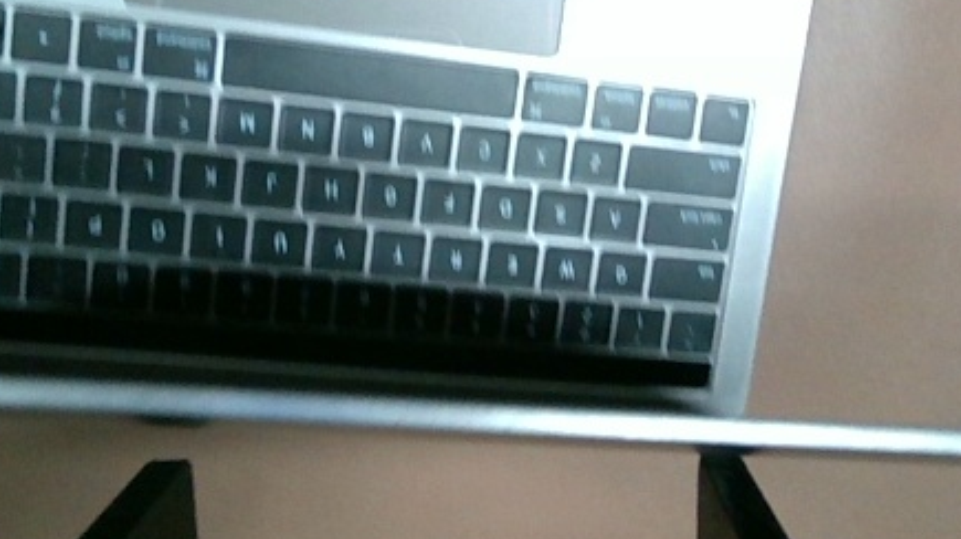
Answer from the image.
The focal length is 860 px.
Which direction, left or right, aligns the end effector with the laptop at [259, 56]?
Should be left.
Please tell me if, in the camera image, the end effector must shift up or down to be aimed at the laptop at [259, 56].
Shift up, then it points at the laptop at [259, 56].
If I'm looking through this camera, how far away is the laptop at [259, 56] in cm? Roughly is fine.
Estimated at 26 centimeters.
